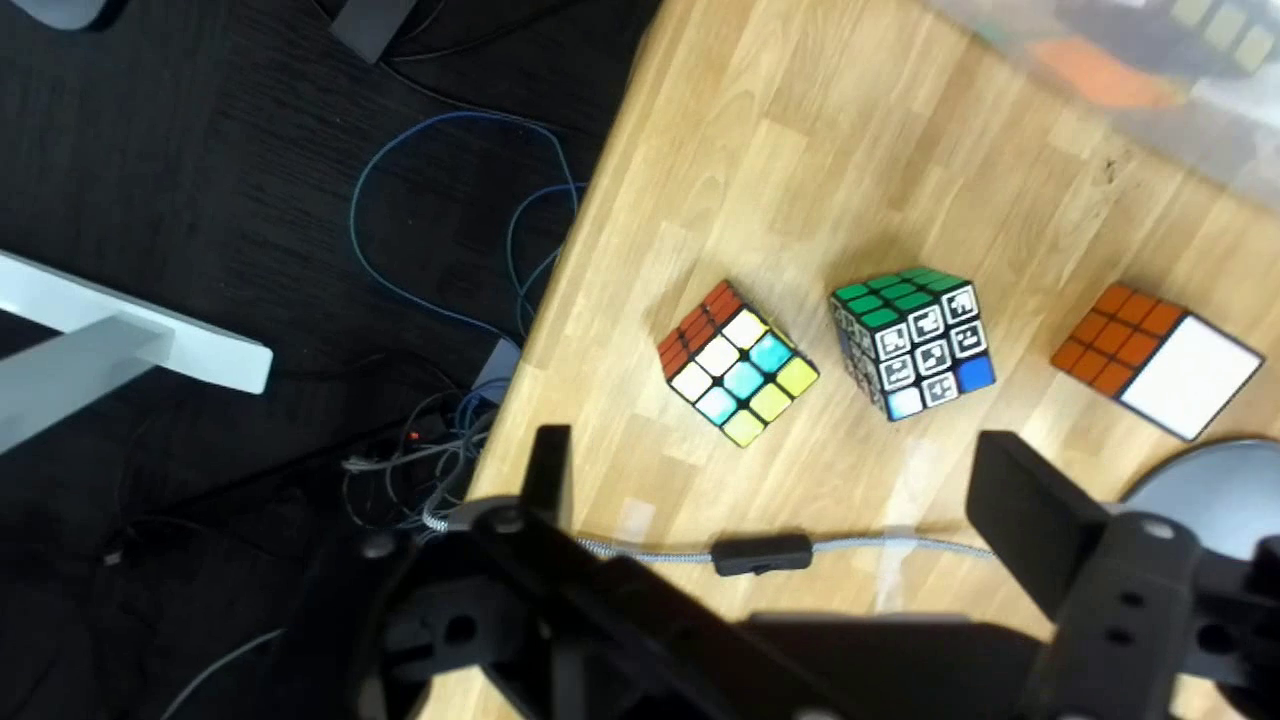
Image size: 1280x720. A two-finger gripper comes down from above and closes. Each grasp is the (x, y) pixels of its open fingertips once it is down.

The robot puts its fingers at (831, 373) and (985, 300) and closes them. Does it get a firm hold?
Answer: Yes

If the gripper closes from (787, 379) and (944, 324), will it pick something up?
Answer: No

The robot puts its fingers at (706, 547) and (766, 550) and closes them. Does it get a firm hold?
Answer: No

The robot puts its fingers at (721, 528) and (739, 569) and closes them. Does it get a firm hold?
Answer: Yes

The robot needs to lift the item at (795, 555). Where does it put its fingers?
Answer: [[713, 510], [762, 585]]

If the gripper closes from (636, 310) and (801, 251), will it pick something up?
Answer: No

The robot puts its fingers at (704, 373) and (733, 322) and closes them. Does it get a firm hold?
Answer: No

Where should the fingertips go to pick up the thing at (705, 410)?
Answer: [[653, 382], [816, 344]]

